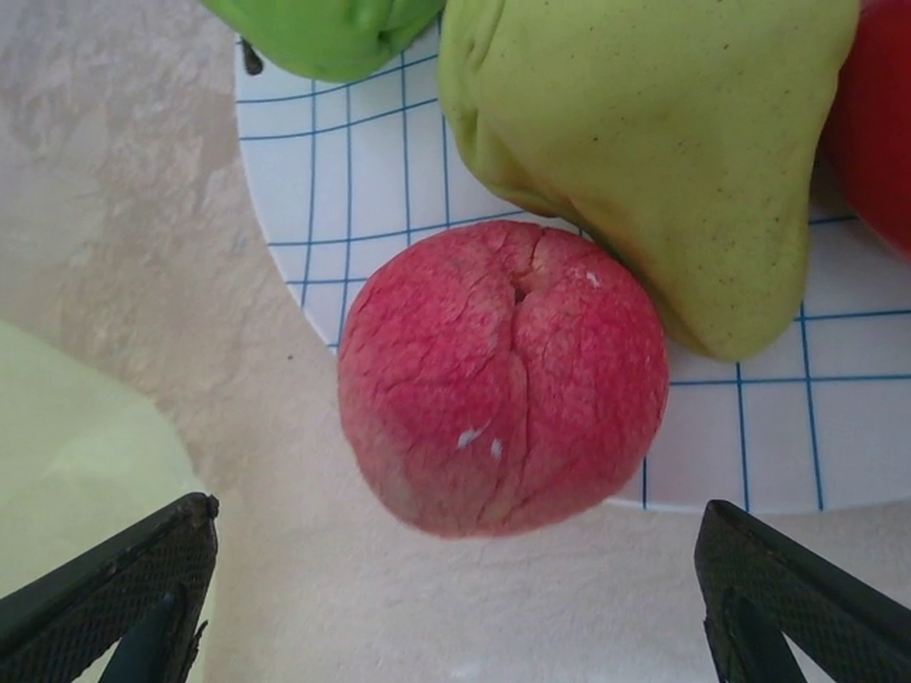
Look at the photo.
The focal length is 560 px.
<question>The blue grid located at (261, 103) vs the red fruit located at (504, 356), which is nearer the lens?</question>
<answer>Going with the red fruit.</answer>
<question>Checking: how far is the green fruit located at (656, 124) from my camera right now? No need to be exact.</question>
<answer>It's 7 cm away.</answer>
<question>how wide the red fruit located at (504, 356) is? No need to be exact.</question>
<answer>About 6 cm, judging by the image.</answer>
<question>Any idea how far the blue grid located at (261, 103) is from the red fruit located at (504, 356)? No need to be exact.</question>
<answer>It's about 14 cm.</answer>
